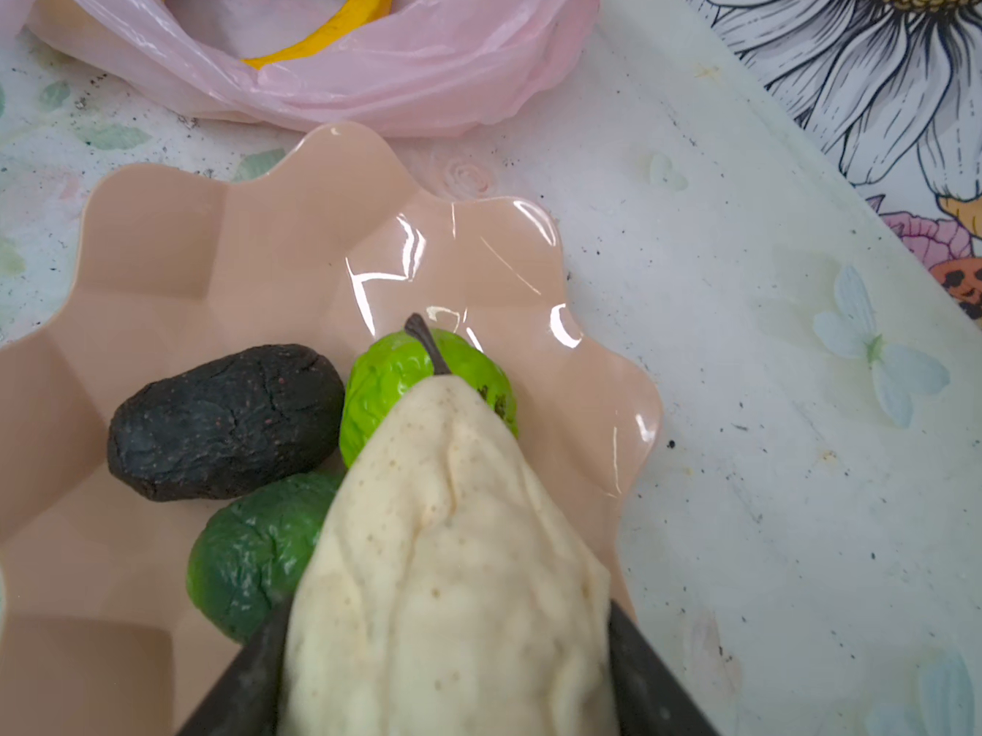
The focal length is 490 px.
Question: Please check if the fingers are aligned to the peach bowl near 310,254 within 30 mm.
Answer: no

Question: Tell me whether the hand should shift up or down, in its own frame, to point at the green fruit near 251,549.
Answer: Move down.

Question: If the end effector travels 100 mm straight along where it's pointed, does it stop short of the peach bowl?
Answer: yes

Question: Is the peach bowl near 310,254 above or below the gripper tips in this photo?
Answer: The peach bowl near 310,254 appears above the gripper tips in the photo.

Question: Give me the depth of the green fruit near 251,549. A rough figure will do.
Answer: 157 mm from the camera.

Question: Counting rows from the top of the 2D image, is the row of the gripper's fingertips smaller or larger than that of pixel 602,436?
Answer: The row number is larger for the gripper's fingertips.

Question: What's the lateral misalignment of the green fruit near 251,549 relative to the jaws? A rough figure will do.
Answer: It comes to 60 mm to the left.

